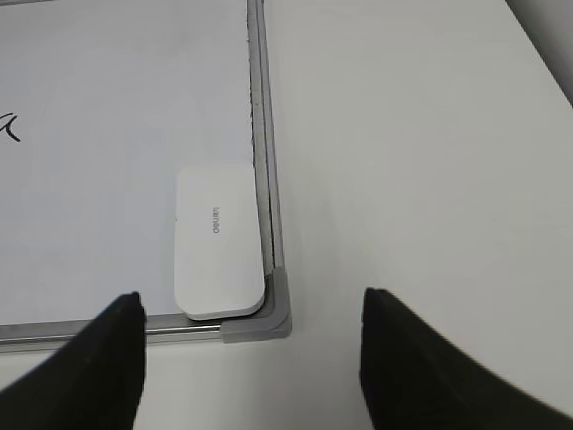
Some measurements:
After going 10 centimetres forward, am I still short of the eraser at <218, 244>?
yes
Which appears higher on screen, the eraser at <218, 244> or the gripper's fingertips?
the eraser at <218, 244>
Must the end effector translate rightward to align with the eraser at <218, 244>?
no
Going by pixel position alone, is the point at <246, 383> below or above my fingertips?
below
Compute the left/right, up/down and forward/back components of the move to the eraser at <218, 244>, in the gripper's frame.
1.9 centimetres left, then 8.5 centimetres down, then 21.1 centimetres forward
